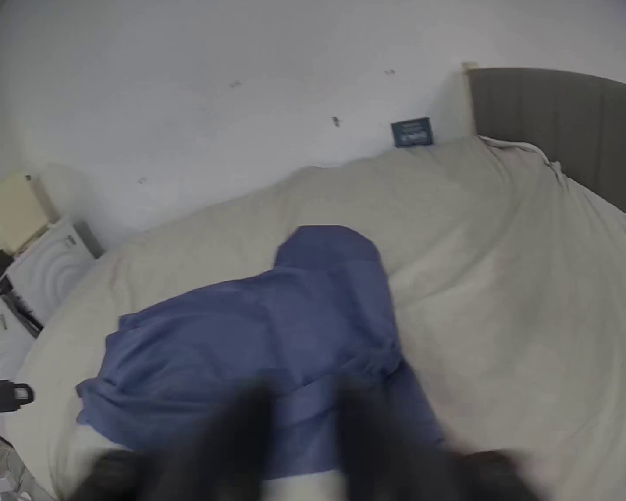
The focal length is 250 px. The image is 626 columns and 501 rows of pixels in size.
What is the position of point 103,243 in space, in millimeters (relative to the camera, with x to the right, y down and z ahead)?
(-1379, -62, 1259)

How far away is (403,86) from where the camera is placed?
2.728 feet

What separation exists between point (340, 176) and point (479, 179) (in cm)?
44.9

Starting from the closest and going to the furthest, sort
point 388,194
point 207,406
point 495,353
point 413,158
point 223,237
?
point 495,353 → point 207,406 → point 388,194 → point 223,237 → point 413,158

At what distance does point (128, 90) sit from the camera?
0.789m

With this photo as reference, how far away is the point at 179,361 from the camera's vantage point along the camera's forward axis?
0.341 meters

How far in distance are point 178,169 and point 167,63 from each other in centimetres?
50.7

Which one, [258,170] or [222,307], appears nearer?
[222,307]

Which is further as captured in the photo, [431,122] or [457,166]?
[431,122]

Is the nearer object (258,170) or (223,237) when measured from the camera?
(223,237)

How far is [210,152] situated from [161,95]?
1.196ft

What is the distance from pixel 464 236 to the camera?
38.5 centimetres

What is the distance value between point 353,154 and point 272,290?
809 mm

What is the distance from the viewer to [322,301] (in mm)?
341

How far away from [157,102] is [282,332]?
1.138 meters

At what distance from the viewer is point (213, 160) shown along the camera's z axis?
101.2 centimetres

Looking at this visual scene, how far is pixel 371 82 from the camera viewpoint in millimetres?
832

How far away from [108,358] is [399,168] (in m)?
0.919

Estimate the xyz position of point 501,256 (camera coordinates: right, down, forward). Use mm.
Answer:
(296, 5, 321)

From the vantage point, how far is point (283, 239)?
56.8cm

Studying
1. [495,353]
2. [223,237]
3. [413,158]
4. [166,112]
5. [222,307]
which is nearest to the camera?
[495,353]

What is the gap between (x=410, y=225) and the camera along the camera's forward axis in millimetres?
465

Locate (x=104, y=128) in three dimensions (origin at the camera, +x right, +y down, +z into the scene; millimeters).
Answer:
(-1045, -640, 873)
